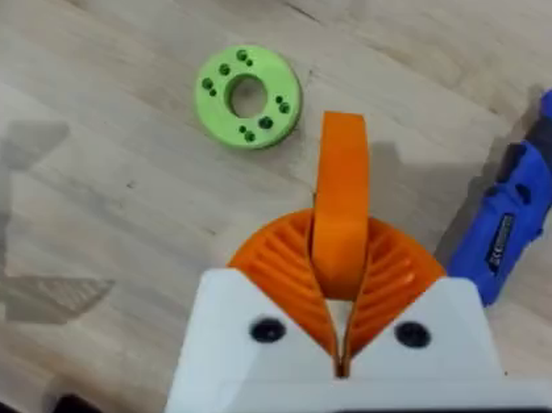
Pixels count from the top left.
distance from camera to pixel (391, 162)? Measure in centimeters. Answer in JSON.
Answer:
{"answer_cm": 42}
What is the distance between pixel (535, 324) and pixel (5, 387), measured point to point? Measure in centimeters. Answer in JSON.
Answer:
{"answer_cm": 49}
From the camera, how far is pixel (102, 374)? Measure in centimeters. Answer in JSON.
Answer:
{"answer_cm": 47}
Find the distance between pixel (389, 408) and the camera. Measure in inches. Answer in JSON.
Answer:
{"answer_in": 4}
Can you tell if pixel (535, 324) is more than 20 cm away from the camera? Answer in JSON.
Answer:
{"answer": true}
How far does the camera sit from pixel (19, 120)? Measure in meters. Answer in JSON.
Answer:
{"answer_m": 0.46}
